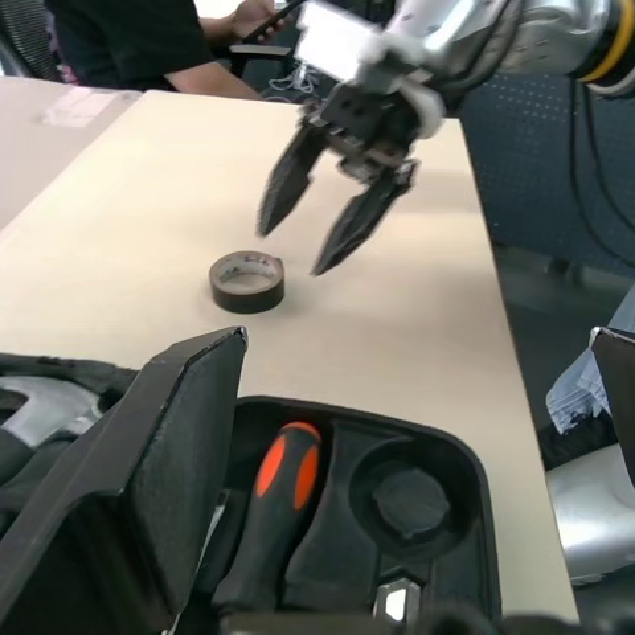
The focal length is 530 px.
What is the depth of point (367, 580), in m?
0.20
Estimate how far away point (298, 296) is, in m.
0.36
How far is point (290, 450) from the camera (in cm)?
23.7
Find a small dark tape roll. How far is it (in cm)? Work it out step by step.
Position in the image: (245, 281)
Opposite edges: (210, 285), (284, 279)
Size in the image = √((284 − 210)² + (285 − 279)²) = 74 px
Physical size ≈ 4.8 cm
Depth = focal length × physical size / size in the image = 530 × 4.8 / 74 = 34.4 cm
